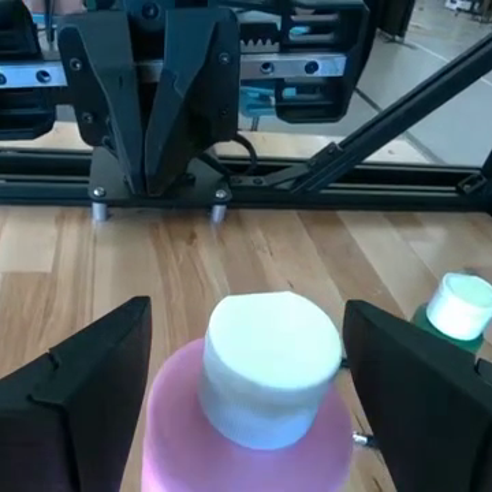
(1) the depth at the white cap at (272, 342) (centimetres)? A rough figure will do.
Solution: 9 cm
(2) Tell me if the white cap at (272, 342) is wider than 4 cm.
Solution: no
